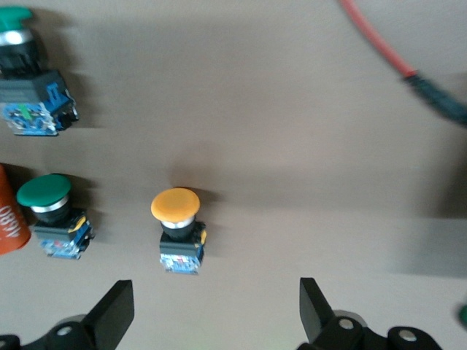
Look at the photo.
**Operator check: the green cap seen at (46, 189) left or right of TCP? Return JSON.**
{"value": "left"}

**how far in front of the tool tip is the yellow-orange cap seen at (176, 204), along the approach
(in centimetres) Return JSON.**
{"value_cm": 6.4}

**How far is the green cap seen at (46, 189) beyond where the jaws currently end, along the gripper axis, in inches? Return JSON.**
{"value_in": 2.9}

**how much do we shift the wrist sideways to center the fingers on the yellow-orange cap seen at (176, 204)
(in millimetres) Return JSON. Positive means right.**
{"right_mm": -37}

